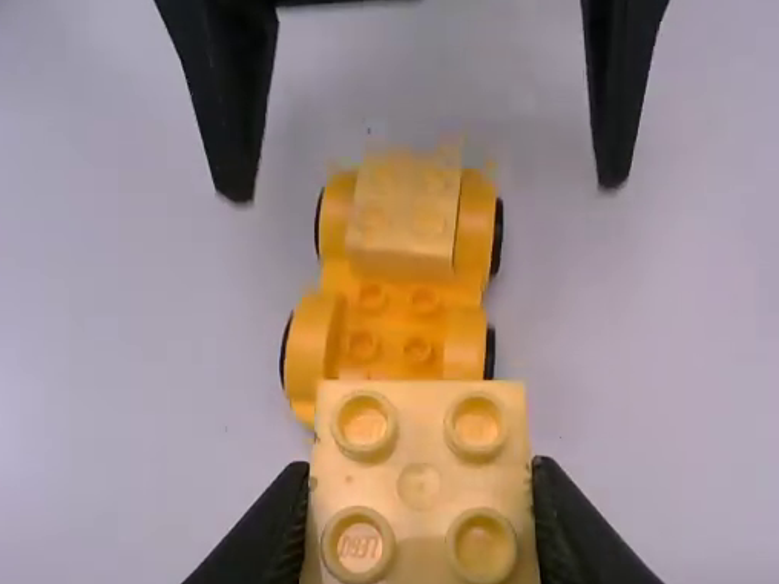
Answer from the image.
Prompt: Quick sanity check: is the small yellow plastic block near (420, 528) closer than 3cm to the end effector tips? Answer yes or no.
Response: yes

